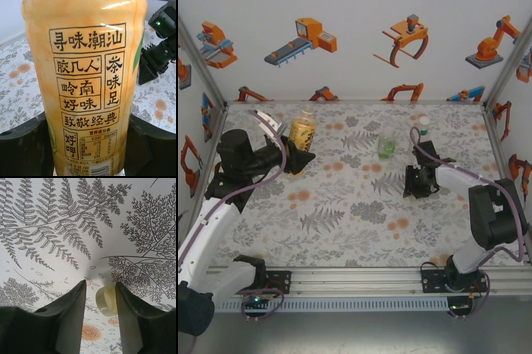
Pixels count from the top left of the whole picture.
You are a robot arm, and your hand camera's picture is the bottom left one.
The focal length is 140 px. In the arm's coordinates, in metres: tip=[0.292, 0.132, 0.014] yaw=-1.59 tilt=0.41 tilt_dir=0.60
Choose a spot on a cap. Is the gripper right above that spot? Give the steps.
Cap: pixel (106, 298)
Spot straight below the gripper: (101, 281)
Gap right in the image ≈ 0.009 m
Gap up in the image ≈ -0.005 m
Image right, in the arm's axes = (cos(yaw), sin(yaw)) = (cos(-1.59), sin(-1.59)) = (-0.019, -1.000)
Image up, in the arm's axes = (-sin(yaw), cos(yaw)) = (1.000, -0.019)
Move = gap right × image right + gap up × image up = 0.009 × (-0.019, -1.000) + (-0.005) × (1.000, -0.019) = (-0.005, -0.009) m
Target = tip + move = (0.292, 0.132) + (-0.005, -0.009) = (0.287, 0.123) m
Length of the move = √((-0.005)² + (-0.009)²) = 0.010 m
Lined up (within 0.02 m)? 0.010 < 0.02, so yes
